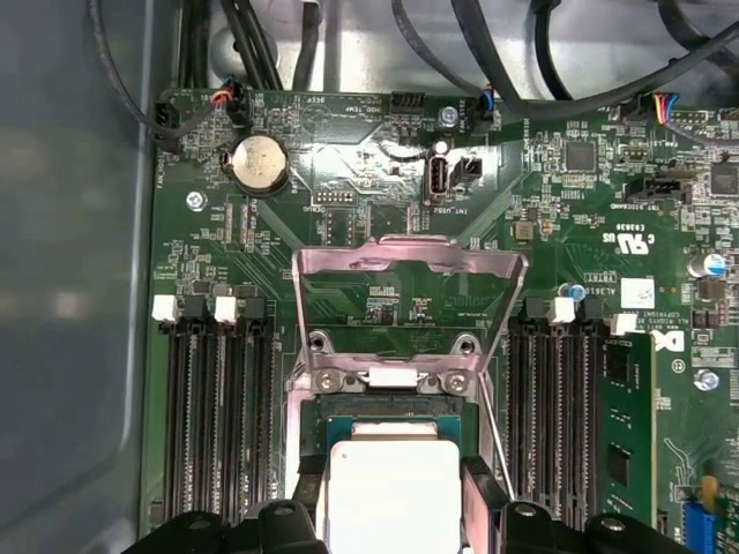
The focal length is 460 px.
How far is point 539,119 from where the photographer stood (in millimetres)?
177

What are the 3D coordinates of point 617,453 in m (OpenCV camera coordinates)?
(0.085, 0.058, 0.154)

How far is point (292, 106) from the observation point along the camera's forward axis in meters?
0.17

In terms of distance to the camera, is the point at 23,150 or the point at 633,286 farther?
the point at 633,286

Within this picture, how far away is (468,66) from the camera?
19.1cm

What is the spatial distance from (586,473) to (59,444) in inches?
6.73

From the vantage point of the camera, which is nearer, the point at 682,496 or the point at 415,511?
the point at 415,511

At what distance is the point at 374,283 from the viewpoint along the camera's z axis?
17.1 centimetres

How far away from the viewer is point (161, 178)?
0.561 ft

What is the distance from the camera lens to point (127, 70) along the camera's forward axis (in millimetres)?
155

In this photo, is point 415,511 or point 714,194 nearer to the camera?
point 415,511

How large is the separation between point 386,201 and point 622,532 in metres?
0.12

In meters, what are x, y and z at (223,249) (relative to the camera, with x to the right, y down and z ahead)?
(-0.053, -0.012, 0.170)

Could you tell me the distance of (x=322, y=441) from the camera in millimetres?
158

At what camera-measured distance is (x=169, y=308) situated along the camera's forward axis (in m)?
0.15

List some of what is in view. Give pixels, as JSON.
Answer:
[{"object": "plate", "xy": [402, 254]}]

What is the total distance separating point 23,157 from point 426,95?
0.13 metres

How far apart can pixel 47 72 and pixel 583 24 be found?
0.20m
